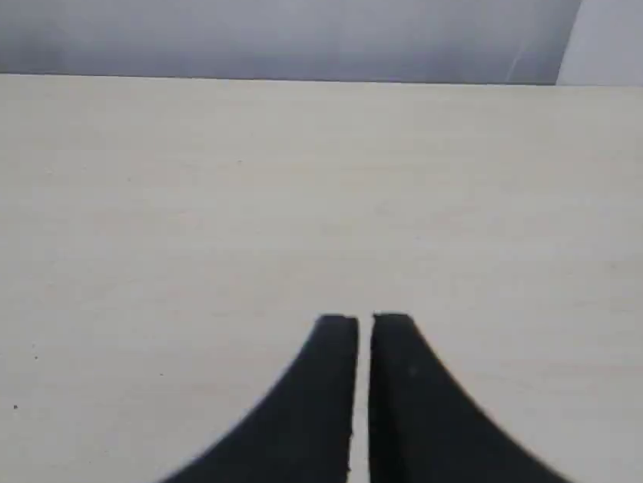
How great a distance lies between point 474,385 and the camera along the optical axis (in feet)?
1.160

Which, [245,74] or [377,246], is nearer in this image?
[377,246]

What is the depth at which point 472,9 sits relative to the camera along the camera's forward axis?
2.198 ft

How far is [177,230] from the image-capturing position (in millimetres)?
460

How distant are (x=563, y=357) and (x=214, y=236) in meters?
0.228

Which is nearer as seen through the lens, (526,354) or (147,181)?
(526,354)

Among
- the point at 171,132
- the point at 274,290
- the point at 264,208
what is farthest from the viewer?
the point at 171,132

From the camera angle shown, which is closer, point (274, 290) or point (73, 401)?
point (73, 401)

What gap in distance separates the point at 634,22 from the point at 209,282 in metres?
0.501

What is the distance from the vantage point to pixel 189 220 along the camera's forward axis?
18.46 inches

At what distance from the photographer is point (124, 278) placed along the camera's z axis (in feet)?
1.366

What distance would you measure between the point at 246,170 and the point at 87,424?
0.249 meters

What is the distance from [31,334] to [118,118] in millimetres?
265

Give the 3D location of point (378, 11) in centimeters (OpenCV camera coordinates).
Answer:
(5.6, -22.7, 67.0)

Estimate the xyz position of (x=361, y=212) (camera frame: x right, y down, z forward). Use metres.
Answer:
(0.028, -0.020, 0.485)

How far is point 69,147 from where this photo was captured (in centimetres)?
54.8

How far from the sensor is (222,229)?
462mm

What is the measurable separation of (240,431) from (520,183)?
0.480m

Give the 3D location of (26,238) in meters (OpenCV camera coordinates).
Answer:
(-0.186, -0.002, 0.446)

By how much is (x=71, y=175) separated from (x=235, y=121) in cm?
14.7

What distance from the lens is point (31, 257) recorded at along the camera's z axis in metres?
0.430

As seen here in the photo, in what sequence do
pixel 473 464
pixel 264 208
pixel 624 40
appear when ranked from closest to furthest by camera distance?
1. pixel 473 464
2. pixel 264 208
3. pixel 624 40

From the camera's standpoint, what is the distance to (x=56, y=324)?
383 millimetres
